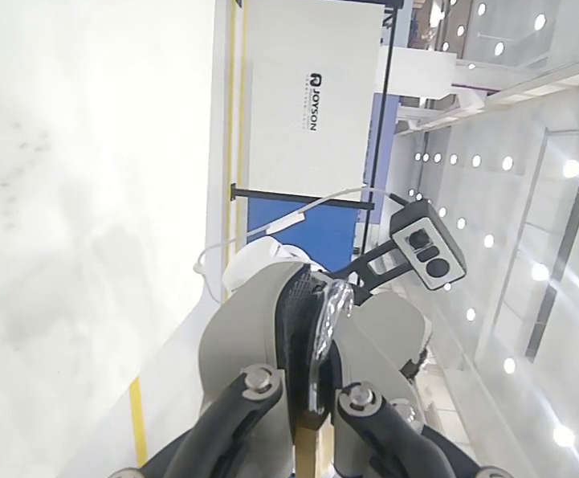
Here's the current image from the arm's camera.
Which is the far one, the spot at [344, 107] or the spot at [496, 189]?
The spot at [496, 189]
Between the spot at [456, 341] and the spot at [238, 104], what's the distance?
Around 8.5 meters
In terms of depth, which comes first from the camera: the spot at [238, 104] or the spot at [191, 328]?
The spot at [191, 328]
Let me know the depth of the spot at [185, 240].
Around 0.7 meters
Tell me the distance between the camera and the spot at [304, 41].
Around 3.0 meters
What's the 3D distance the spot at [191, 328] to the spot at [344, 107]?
Around 2.0 meters
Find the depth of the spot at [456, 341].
Around 9.4 meters
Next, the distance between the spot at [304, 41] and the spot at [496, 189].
Around 7.7 meters
